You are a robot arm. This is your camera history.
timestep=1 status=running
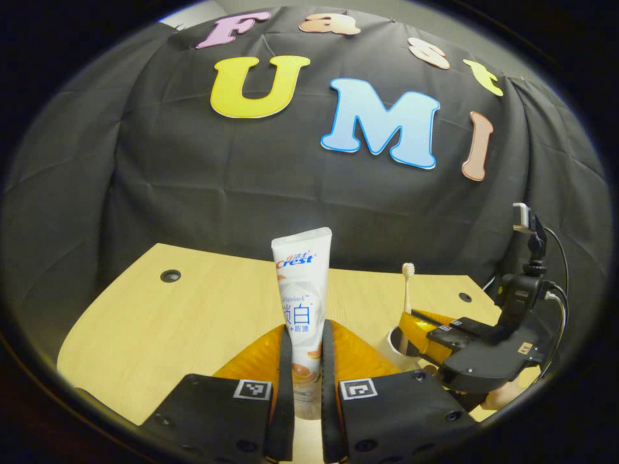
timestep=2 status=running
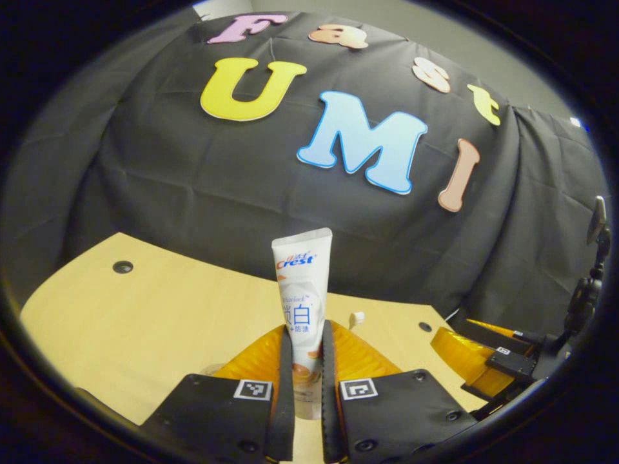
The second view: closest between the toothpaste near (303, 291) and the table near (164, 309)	toothpaste
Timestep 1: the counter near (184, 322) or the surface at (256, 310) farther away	surface at (256, 310)
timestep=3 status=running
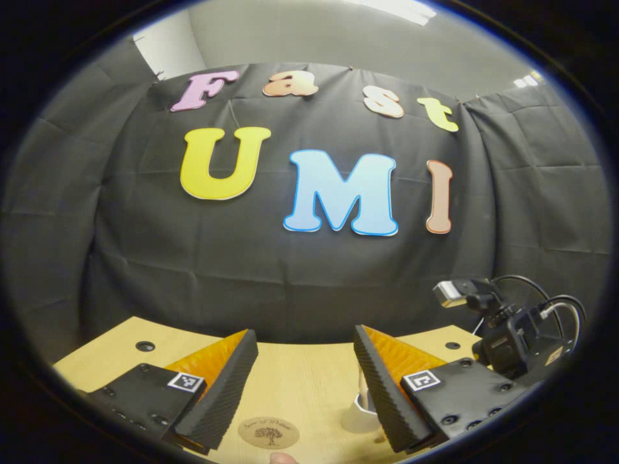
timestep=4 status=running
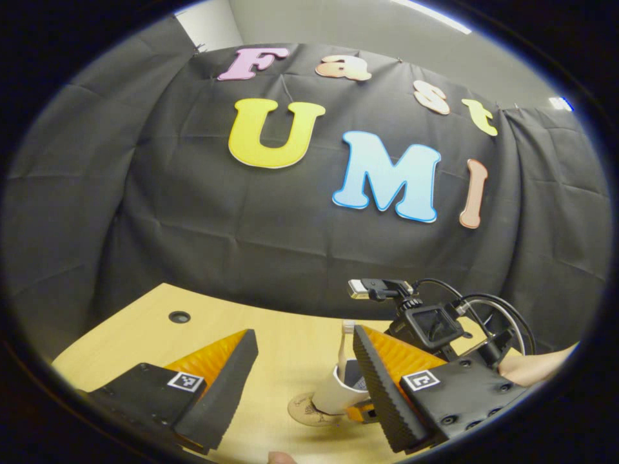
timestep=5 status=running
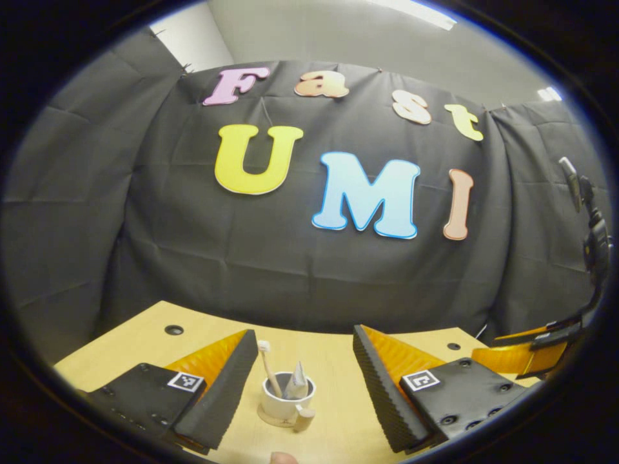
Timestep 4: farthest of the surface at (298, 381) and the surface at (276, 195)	surface at (276, 195)
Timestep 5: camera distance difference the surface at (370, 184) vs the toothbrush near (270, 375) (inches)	20
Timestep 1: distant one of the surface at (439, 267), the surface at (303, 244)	surface at (439, 267)
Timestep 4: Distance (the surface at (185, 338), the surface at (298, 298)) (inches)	18
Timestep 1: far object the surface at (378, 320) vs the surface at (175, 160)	surface at (175, 160)
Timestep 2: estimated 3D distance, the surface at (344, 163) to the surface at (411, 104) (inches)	17
